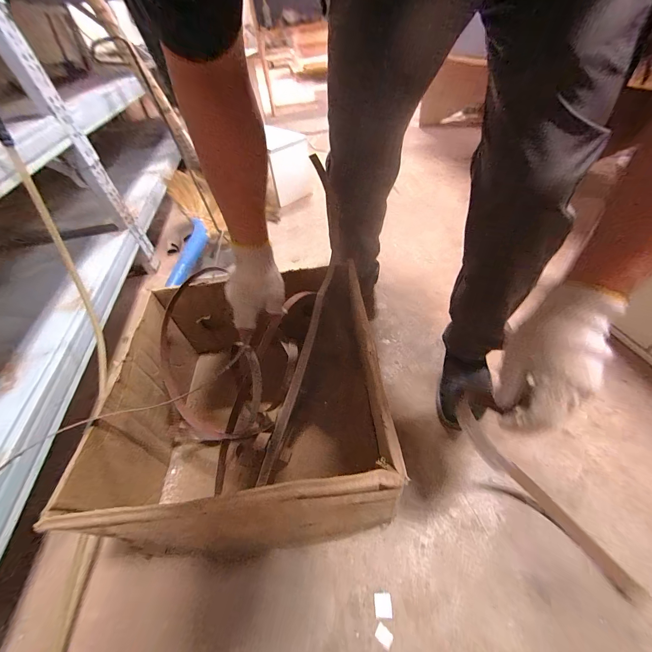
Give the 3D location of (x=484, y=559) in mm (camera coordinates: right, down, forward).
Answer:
(235, 346, 425)

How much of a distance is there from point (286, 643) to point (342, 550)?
12.8 cm

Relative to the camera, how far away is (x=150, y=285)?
0.957 metres

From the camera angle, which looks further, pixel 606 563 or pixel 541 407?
pixel 606 563

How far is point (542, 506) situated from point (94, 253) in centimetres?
116.8

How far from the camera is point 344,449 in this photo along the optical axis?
0.554 m

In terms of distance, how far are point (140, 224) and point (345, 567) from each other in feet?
3.562

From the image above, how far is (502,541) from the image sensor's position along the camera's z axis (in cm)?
43.6

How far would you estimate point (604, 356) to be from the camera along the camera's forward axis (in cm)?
26.8

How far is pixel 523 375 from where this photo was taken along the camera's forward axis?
0.293m

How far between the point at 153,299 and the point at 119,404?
0.210m

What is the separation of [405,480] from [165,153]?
1.611 metres

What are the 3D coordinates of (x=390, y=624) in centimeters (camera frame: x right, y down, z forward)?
(8.8, 40.9, 39.3)

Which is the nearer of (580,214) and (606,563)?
(580,214)

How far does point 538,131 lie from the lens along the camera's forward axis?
1.002 feet

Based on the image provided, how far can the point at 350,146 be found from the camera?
46.5cm

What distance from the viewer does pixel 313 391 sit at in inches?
24.18

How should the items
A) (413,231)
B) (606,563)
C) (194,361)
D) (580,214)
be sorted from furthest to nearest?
1. (413,231)
2. (194,361)
3. (606,563)
4. (580,214)

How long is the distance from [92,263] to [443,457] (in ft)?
3.188

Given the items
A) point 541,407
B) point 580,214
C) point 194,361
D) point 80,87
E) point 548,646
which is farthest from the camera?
point 80,87

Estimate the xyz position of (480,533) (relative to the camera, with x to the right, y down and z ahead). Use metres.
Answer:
(0.241, 0.323, 0.446)

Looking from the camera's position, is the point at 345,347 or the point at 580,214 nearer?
the point at 580,214

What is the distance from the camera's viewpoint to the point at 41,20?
1.307m
